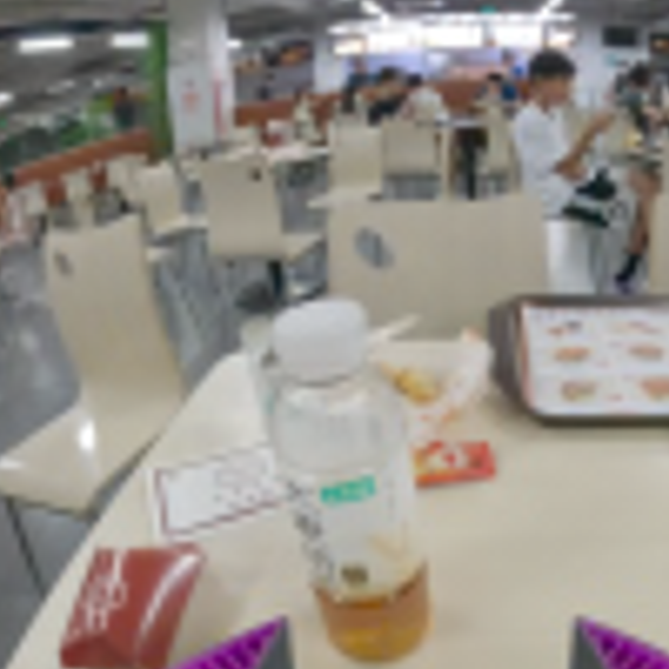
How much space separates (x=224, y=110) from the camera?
730.8 centimetres

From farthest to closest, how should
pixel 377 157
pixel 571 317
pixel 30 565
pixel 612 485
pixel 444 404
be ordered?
pixel 377 157
pixel 30 565
pixel 571 317
pixel 444 404
pixel 612 485

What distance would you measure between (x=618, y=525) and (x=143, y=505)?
1.311 feet

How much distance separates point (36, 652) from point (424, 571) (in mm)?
297

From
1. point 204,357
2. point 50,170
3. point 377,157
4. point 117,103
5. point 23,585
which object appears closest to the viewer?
point 23,585

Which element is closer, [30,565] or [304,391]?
[304,391]

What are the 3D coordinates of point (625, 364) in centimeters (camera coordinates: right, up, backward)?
(30.8, -2.6, -57.0)

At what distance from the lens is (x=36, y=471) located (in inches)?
46.25

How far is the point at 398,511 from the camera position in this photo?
268 mm

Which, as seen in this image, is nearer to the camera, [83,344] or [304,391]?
[304,391]

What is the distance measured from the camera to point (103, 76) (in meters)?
7.246

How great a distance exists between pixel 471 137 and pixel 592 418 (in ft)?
14.227

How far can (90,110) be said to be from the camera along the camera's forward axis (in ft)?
24.011

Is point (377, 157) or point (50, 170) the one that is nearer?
point (377, 157)

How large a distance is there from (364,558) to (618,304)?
0.592 metres

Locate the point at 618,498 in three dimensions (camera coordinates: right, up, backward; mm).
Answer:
(216, -123, -398)

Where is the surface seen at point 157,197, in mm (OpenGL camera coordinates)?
(-1163, 901, -3604)

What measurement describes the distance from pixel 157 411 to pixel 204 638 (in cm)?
103.5

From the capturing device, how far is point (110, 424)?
1.309 metres

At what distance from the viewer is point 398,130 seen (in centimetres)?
381.8

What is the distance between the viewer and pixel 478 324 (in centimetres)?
92.2

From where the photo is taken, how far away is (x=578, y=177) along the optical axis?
242.1 centimetres

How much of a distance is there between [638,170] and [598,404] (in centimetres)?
219.4
